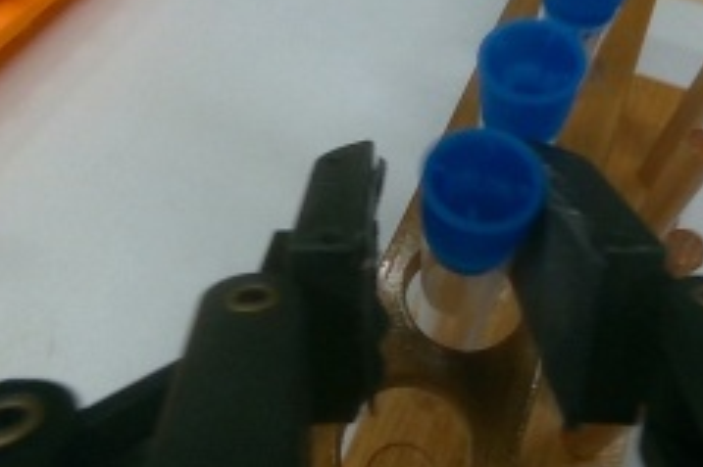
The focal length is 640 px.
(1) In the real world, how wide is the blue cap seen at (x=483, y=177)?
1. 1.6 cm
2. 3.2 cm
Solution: 1. 1.6 cm
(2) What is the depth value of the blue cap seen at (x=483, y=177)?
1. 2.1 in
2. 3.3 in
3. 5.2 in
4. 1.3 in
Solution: 2. 3.3 in
